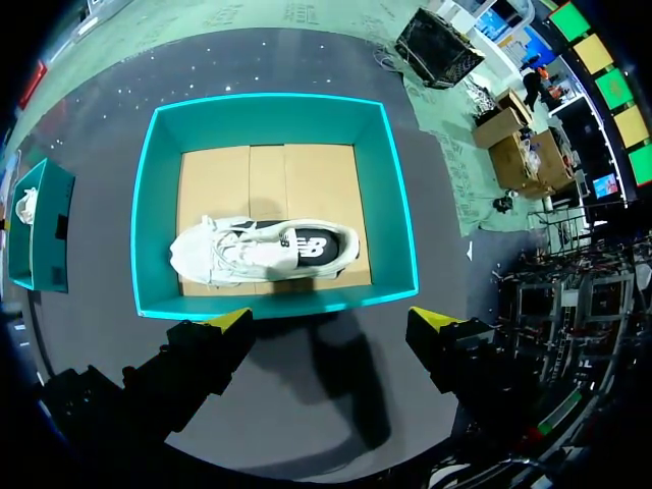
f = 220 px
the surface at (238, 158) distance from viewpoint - 0.362 meters.
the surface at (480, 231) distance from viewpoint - 1.519 meters.
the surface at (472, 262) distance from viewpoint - 1.447 meters.
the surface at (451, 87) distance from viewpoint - 1.695 meters.
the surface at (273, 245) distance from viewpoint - 0.278 meters.
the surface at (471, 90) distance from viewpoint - 1.981 meters.
